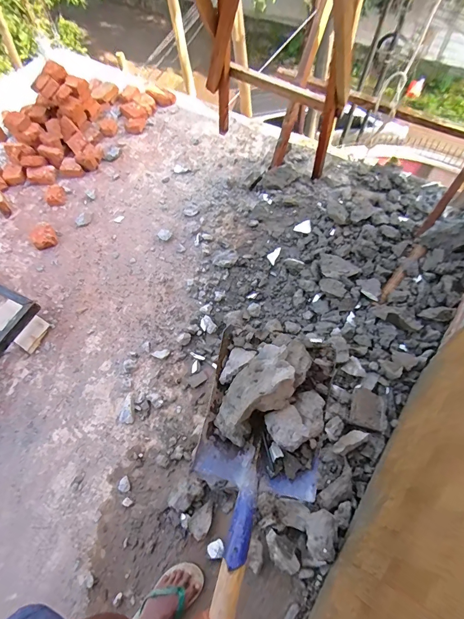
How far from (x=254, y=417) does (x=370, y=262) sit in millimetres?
1092

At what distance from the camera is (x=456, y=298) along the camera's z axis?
1.34 m

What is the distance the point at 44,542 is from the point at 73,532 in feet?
0.32

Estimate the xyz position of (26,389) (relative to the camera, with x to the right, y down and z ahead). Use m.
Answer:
(-0.832, 0.324, 1.406)

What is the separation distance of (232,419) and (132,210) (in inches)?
58.55

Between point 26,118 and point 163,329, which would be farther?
point 26,118

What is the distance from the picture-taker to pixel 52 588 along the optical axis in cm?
108.1

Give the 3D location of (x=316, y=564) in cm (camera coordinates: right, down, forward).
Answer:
(26.0, 78.0, 106.1)

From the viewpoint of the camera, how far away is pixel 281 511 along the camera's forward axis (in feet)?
3.63

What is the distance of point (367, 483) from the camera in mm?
1114

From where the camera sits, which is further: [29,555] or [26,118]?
[26,118]

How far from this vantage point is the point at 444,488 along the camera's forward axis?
0.64 m

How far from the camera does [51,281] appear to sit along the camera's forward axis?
1668 mm

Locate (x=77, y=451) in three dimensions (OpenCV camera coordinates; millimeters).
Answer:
(-577, 528, 1293)

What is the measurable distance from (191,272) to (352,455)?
3.301 ft

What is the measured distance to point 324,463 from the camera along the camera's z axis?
3.825 feet

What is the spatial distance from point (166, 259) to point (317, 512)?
3.945 feet

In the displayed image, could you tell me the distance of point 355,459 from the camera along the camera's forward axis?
113.9 cm

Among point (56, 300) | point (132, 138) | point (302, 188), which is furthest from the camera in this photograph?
point (132, 138)

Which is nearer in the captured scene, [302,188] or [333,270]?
[333,270]

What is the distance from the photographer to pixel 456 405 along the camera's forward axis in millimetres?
793

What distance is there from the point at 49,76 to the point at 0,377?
62.49 inches

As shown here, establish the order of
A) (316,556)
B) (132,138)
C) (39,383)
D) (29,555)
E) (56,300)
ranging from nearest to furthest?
(316,556) < (29,555) < (39,383) < (56,300) < (132,138)
